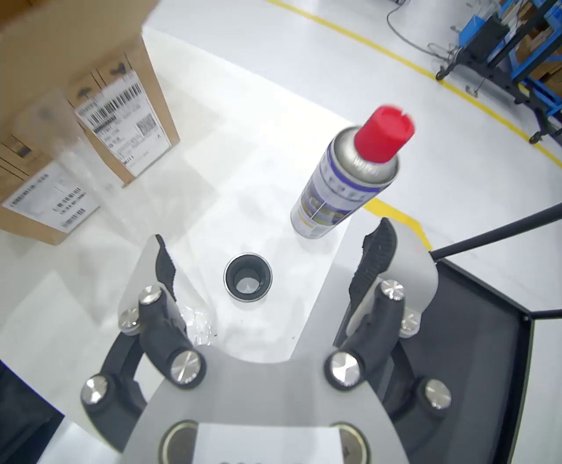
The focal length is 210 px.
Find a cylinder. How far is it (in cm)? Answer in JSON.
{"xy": [247, 277], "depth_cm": 28.4}
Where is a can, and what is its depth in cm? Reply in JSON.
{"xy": [347, 184], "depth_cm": 17.1}
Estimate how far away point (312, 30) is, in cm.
160.8
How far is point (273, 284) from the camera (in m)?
0.28
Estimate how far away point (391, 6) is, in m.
2.03
